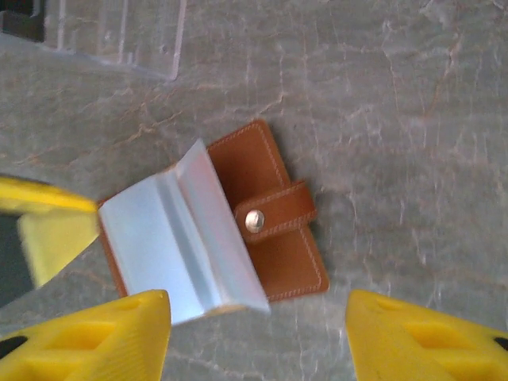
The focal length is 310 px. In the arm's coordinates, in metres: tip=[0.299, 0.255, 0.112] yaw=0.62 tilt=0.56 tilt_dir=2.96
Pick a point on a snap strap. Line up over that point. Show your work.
Snap strap: at (274, 213)
Spot straight below the gripper: (323, 238)
Offset right in the image ≈ -0.019 m
Offset up in the image ≈ 0.018 m
Image right, in the arm's axes = (cos(yaw), sin(yaw)) = (cos(0.62), sin(0.62)) = (0.814, 0.581)
Image up, in the arm's axes = (-sin(yaw), cos(yaw)) = (-0.581, 0.814)
Move = offset right × image right + offset up × image up = -0.019 × (0.814, 0.581) + 0.018 × (-0.581, 0.814) = (-0.026, 0.004) m
New position = tip + move = (0.299, 0.255) + (-0.026, 0.004) = (0.273, 0.259) m
Length of the move = √((-0.026)² + 0.004²) = 0.026 m
Lined up before moving (within 0.02 m)? 0.026 ≥ 0.02, so no
